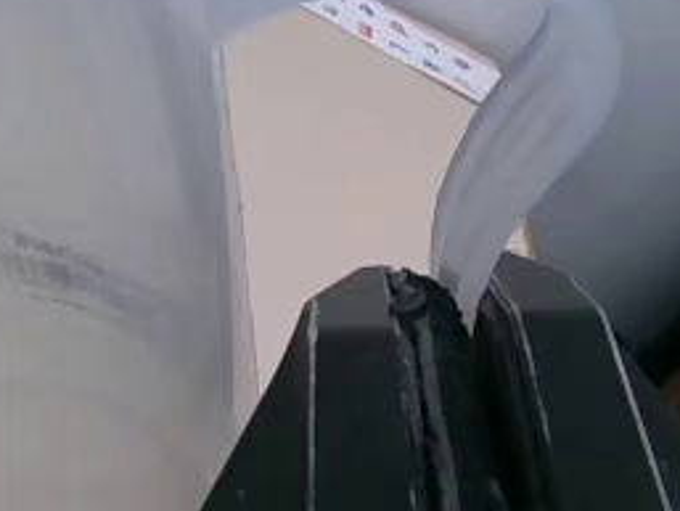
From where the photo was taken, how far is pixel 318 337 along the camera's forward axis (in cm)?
7.2

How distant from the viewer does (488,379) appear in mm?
71

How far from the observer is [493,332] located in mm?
73

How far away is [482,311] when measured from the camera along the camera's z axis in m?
0.075

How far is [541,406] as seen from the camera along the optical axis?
65mm

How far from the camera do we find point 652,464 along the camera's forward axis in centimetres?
6.2
